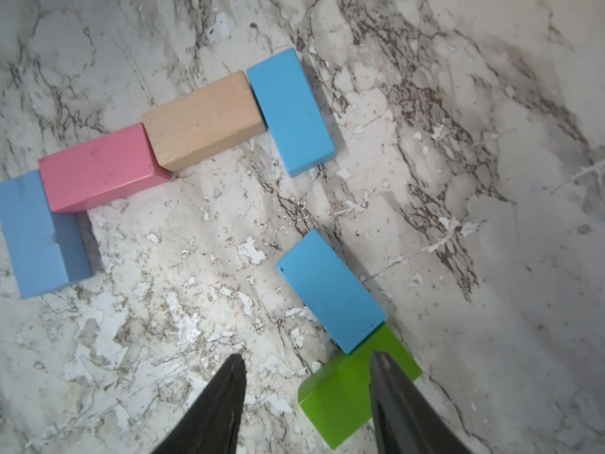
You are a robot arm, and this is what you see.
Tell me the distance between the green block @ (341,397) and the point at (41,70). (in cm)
About 24.8 centimeters apart.
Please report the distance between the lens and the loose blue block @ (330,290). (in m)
0.133 meters.
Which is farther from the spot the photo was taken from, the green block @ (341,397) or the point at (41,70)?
The point at (41,70) is farther.
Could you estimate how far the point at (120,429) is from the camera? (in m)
That's 0.147 meters.
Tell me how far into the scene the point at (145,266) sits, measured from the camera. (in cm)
About 14.9 centimeters from the camera.
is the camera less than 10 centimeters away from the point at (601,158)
No.
